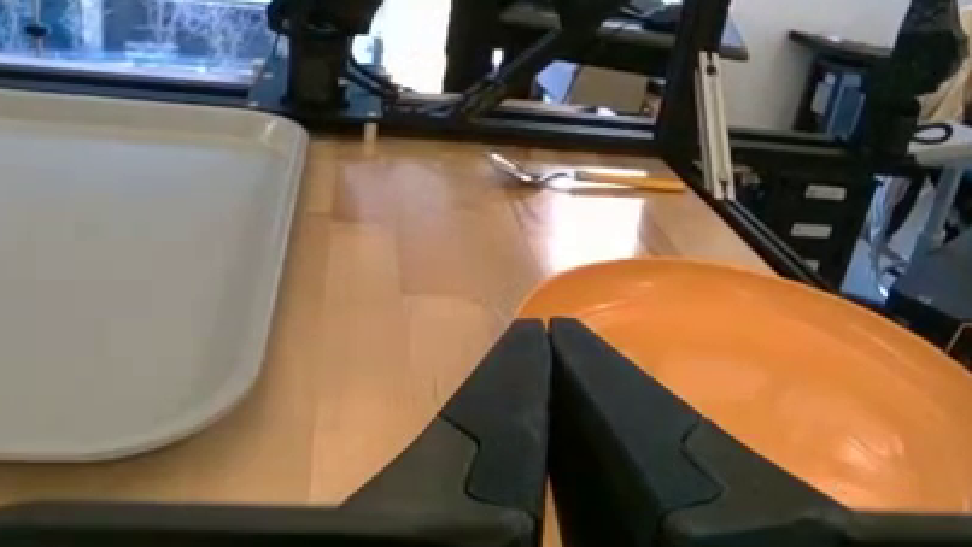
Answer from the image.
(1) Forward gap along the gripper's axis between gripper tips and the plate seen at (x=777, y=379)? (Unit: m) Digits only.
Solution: 0.271
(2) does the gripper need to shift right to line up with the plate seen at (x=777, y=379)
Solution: Yes.
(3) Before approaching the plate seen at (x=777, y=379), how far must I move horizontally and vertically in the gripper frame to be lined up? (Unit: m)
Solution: right by 0.157, down by 0.171
